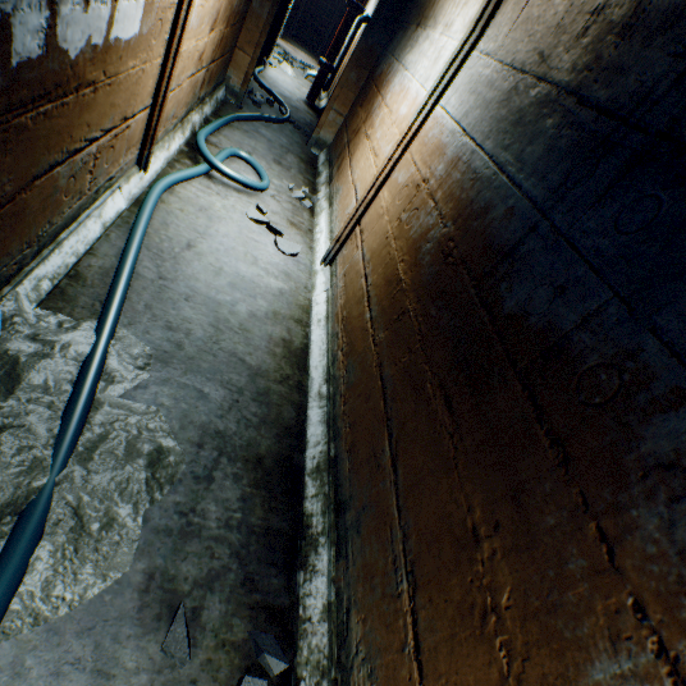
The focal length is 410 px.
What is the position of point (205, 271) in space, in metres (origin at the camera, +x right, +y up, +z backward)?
(-0.99, 0.50, -2.89)

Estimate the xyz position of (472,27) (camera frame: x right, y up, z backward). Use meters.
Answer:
(0.80, 1.98, -2.71)

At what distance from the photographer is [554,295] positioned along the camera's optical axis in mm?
1306

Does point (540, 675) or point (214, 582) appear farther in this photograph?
point (214, 582)

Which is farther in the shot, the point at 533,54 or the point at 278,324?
the point at 278,324

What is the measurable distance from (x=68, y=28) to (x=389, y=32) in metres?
5.27

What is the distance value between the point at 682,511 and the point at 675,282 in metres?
0.52

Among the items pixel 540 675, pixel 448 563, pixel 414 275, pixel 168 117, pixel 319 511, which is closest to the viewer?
pixel 540 675

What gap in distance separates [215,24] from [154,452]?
3929 millimetres

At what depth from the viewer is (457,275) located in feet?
5.96

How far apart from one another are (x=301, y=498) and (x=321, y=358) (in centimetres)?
99

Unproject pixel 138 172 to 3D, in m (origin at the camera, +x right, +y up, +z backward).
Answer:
(-1.55, 1.29, -3.05)

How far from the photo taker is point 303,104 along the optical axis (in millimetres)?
8393

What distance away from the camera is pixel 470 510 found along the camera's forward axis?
124 cm

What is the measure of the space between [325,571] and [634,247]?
1594 mm

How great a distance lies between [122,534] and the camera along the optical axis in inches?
58.2

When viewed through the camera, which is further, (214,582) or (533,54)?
(533,54)

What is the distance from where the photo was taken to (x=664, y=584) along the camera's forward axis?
2.58ft

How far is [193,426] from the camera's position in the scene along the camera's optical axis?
6.51 feet

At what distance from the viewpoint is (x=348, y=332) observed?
2649 mm

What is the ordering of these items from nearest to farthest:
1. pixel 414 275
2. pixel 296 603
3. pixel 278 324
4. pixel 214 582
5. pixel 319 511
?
pixel 214 582
pixel 296 603
pixel 319 511
pixel 414 275
pixel 278 324

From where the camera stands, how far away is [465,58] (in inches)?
108

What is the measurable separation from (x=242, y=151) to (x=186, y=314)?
9.36 ft
